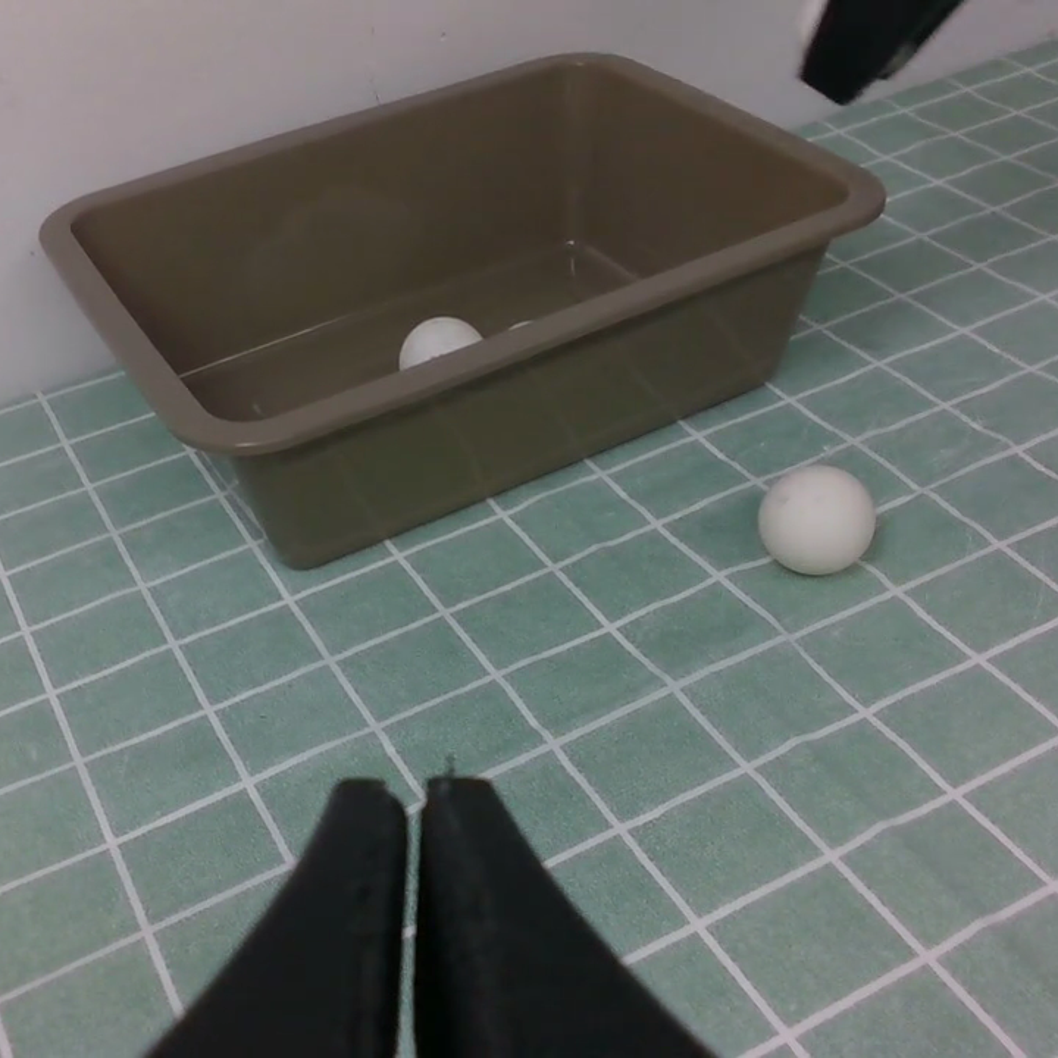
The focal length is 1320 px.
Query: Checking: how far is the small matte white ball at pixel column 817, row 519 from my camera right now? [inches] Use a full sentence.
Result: Looking through the camera, the small matte white ball at pixel column 817, row 519 is about 18.7 in away.
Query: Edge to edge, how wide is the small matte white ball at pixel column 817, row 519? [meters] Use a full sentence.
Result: The true width of the small matte white ball at pixel column 817, row 519 is 0.040 m.
